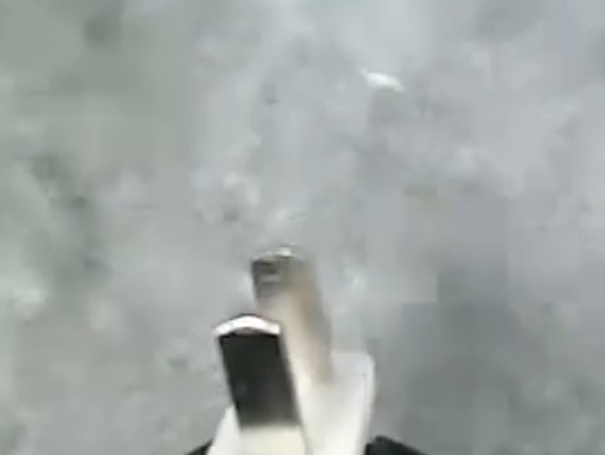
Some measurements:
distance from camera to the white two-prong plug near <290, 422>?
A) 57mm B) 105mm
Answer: B
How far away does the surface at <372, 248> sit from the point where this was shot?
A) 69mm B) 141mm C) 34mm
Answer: B
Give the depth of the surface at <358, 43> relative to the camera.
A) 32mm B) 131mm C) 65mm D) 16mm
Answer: B
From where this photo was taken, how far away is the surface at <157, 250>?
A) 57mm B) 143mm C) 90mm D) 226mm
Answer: B
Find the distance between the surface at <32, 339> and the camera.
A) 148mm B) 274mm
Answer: A
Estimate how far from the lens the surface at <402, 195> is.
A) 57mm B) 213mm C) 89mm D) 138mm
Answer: D
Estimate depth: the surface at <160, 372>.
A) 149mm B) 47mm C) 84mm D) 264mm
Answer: A
